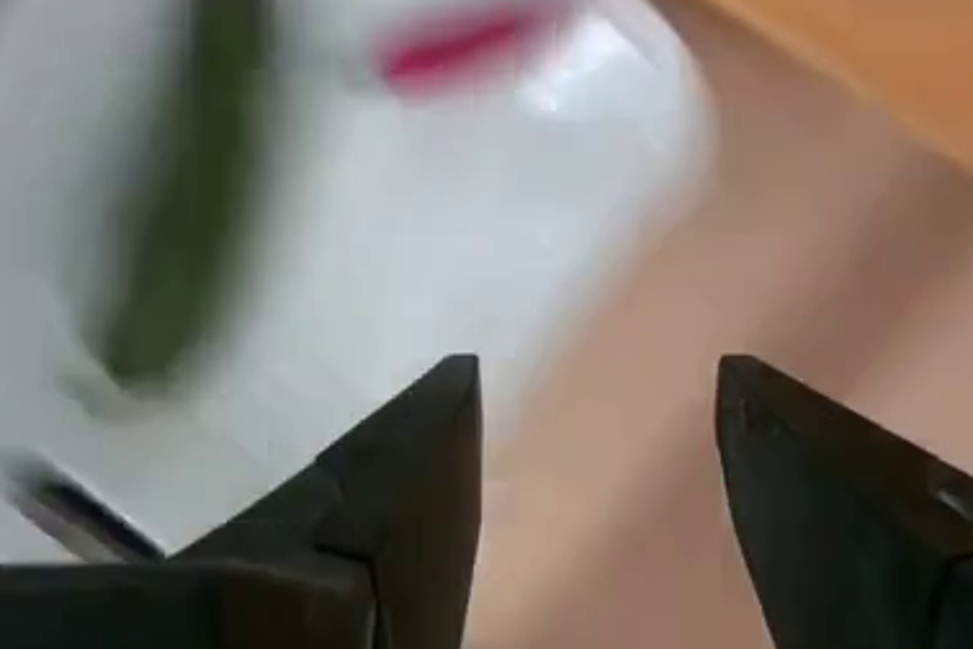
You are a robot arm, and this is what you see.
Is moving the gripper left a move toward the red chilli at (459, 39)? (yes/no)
Yes.
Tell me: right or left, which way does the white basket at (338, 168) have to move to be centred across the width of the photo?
Right.
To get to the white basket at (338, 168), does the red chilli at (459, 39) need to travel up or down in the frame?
Down.
